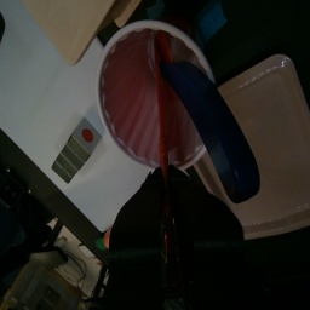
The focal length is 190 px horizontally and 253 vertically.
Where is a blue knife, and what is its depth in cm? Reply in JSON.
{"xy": [218, 135], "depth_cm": 11.6}
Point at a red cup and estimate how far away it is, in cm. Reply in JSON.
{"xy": [133, 103], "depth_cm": 21.2}
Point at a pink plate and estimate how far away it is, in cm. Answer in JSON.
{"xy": [273, 122], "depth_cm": 24.8}
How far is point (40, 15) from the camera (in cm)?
14.1
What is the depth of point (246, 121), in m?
0.26
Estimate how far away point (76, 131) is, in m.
0.30
